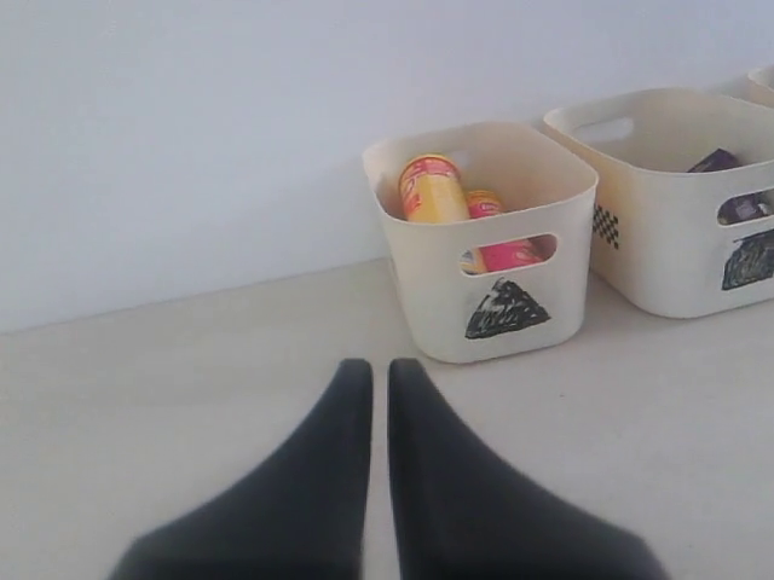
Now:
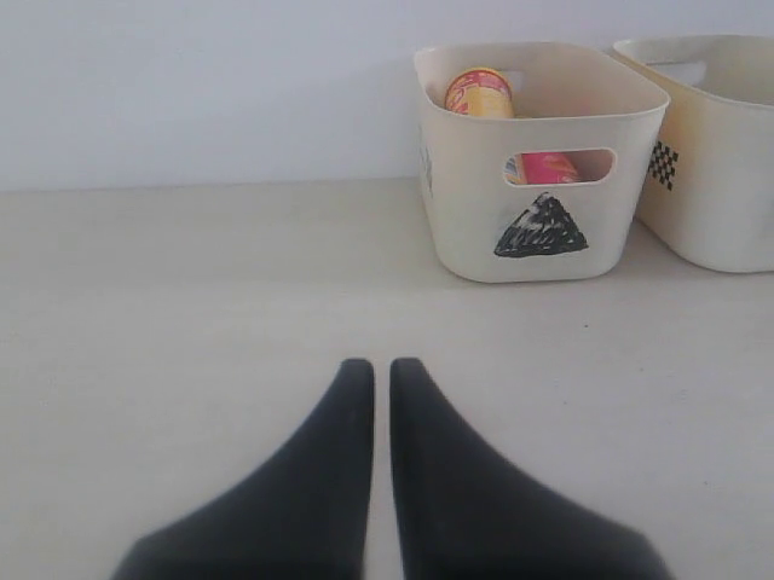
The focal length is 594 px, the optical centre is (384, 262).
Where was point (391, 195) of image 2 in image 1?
[363, 282]
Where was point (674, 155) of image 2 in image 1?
[614, 218]
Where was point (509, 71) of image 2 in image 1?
[454, 152]
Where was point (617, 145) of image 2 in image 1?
[557, 228]
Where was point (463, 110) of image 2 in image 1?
[416, 201]
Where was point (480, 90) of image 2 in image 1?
[429, 178]
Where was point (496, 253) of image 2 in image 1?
[467, 336]
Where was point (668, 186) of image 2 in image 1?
[614, 246]
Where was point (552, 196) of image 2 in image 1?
[508, 280]
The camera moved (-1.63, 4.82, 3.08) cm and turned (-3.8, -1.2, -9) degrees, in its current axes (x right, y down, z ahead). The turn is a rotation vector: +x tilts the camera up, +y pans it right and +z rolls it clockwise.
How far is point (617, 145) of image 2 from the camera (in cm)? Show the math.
Match in image 1: (557, 228)
Lens distortion: small
Without the rotation = (557, 228) rotated by (3.8, 1.2, 9) degrees = (578, 217)
Disparity in y = 217 - 145 = 72 px
Pixels from centre = 217 - 262 = -45 px
Depth = (focal length × move down - pixels from centre × move ahead) / disparity = (594 × 4.82 - (-45) × 3.08) / 72 = (2863.08 - (-138.6)) / 72 = 3001.68 / 72 = 41.7 cm
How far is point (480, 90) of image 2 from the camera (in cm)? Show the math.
Match in image 1: (429, 178)
Lens distortion: small
Without the rotation = (429, 178) rotated by (3.8, 1.2, 9) degrees = (458, 147)
Disparity in y = 147 - 90 = 57 px
Pixels from centre = 147 - 262 = -115 px
Depth = (focal length × move down - pixels from centre × move ahead) / disparity = (594 × 4.82 - (-115) × 3.08) / 57 = (2863.08 - (-354.2)) / 57 = 3217.28 / 57 = 56.4 cm
